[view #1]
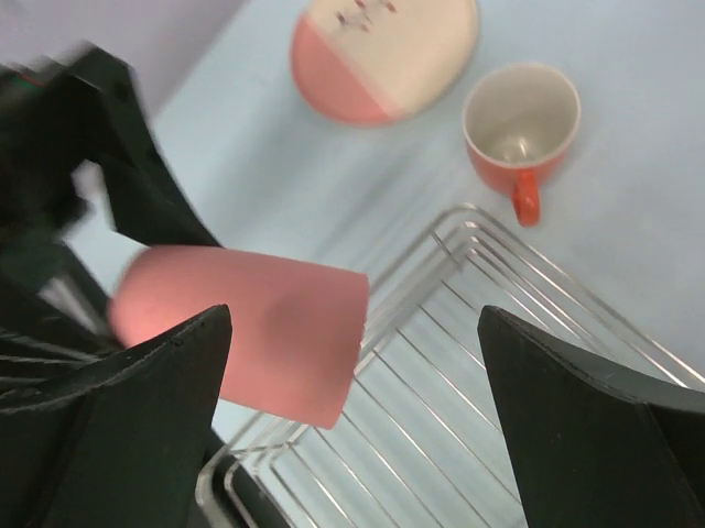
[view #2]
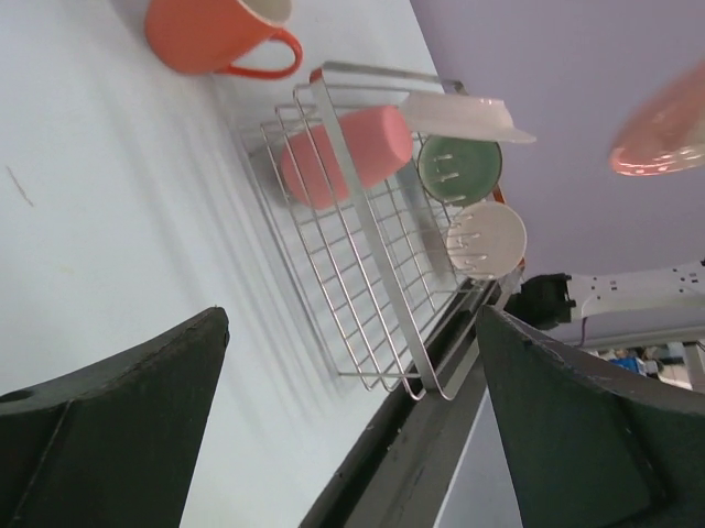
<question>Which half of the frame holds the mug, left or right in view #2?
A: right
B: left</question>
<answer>B</answer>
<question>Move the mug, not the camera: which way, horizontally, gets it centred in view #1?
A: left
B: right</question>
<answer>A</answer>
